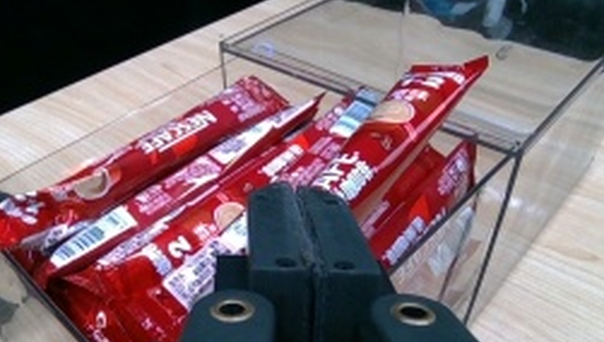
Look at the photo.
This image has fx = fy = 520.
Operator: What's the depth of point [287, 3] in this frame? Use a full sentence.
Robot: The distance between the lens and point [287, 3] is 666 millimeters.
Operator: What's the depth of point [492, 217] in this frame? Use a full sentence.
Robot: The distance between the lens and point [492, 217] is 216 millimeters.
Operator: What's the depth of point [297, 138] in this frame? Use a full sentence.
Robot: The distance between the lens and point [297, 138] is 219 millimeters.
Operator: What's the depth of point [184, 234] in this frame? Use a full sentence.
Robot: The distance between the lens and point [184, 234] is 166 millimeters.
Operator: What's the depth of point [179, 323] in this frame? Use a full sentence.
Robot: The distance between the lens and point [179, 323] is 139 millimeters.
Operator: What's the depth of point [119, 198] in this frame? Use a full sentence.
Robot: The distance between the lens and point [119, 198] is 197 millimeters.
